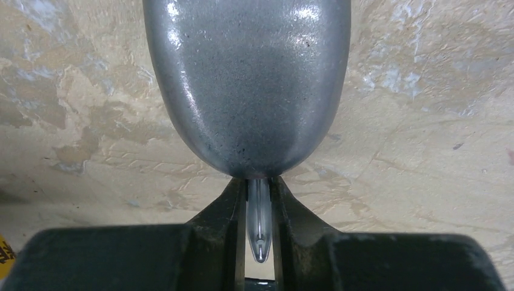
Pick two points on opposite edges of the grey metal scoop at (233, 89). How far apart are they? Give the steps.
True size ~ 7.2 cm
Opposite edges: (160, 89), (341, 89)
Size in the image = 341 - 160 = 181 px
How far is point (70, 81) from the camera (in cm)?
13.3
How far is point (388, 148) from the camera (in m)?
0.15
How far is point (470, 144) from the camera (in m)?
0.15
